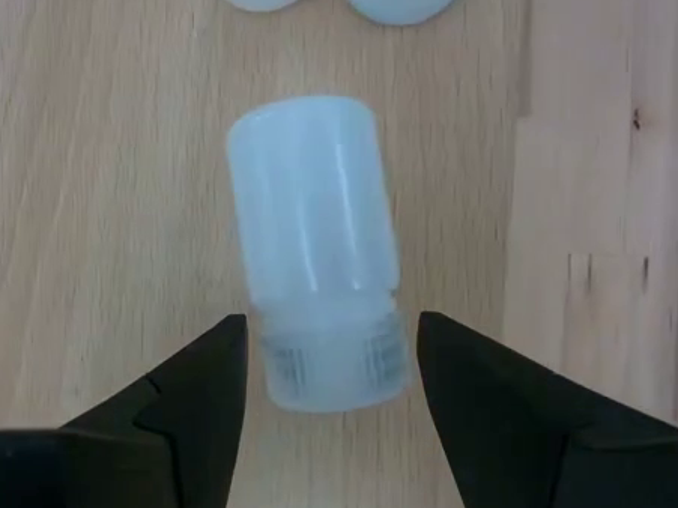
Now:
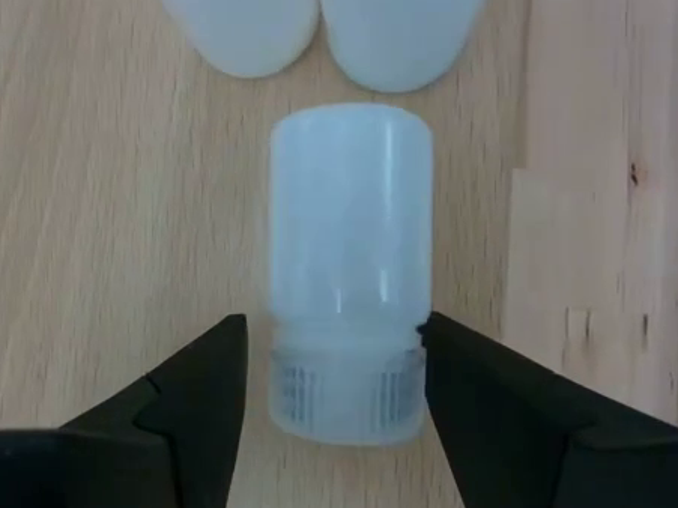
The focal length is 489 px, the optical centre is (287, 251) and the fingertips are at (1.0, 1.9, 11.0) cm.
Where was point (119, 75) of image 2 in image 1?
[138, 10]
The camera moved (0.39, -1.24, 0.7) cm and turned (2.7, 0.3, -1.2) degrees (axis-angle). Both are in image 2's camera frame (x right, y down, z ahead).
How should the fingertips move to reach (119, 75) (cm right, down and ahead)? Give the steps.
Same point in image 1: (138, 10)
Lens distortion: small
Corrected for the turn = (138, 10) rotated by (-2.7, -0.3, 1.2) degrees = (143, 35)
Parallax in y = 35 - 75 = -40 px
Pixels from centre = 35 - 251 = -216 px
Depth = (focal length * move down - pixels from centre * move ahead) / parallax = (489 * (-1.24) - (-216) * 0.7) / (-40) = (-606.36 - (-151.2)) / (-40) = -455.16 / (-40) = 11.4 cm
Right of the camera = (x - centre x) * depth / focal length = (119 - 287) * 11.4 / 489 = -3.9 cm
Down from the camera = (y - centre y) * depth / focal length = (75 - 251) * 11.4 / 489 = -4.1 cm
Offset = (right, down, depth) - fingertips = (-3.9, -4.1, 11.4) - (1.0, 1.9, 11.0) = (-4.9, -6.0, 0.4) cm
Between the fingers? no
